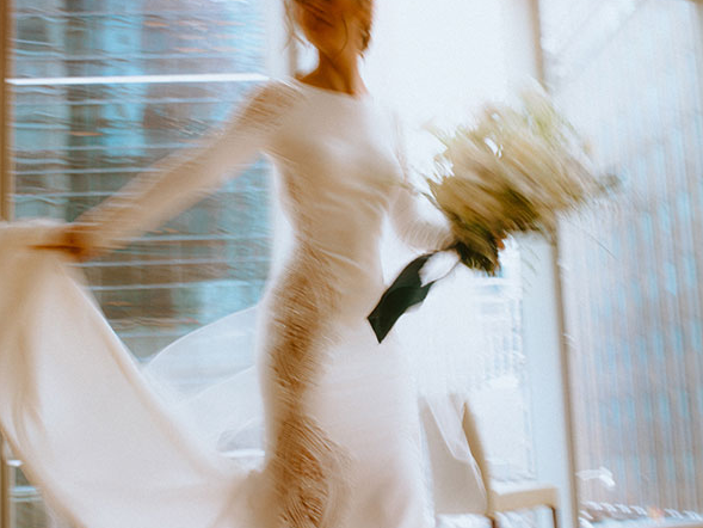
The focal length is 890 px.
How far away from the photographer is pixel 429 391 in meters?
3.96

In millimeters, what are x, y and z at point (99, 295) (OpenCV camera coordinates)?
(-1203, 151, 4202)

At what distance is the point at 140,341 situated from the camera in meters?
4.21

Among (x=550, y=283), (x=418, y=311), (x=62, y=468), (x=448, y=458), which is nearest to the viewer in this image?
(x=62, y=468)

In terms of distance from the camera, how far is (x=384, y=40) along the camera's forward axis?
8.59 ft

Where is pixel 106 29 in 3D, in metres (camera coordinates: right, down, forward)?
(-1.21, -1.16, 4.36)

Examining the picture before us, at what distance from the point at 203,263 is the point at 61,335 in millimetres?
2486

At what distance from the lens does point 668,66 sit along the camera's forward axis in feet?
18.4

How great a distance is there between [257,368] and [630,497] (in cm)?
385

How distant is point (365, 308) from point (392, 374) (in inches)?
5.6

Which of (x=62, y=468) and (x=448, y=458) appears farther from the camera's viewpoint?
(x=448, y=458)

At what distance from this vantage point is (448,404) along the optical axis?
4.13 m

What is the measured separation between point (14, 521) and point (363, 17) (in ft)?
9.73

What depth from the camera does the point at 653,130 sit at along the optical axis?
5.56m

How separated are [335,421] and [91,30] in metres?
3.24

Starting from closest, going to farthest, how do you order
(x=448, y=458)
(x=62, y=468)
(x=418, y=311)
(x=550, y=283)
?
1. (x=62, y=468)
2. (x=418, y=311)
3. (x=448, y=458)
4. (x=550, y=283)

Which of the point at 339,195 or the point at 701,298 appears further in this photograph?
the point at 701,298

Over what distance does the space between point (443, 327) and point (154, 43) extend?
2.19m

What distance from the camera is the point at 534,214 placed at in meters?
1.70

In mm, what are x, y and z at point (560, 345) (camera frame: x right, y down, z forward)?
(1128, 442, 4829)

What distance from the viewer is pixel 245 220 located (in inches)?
173

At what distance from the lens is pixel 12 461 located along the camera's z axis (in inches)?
151

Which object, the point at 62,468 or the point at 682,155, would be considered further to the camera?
the point at 682,155
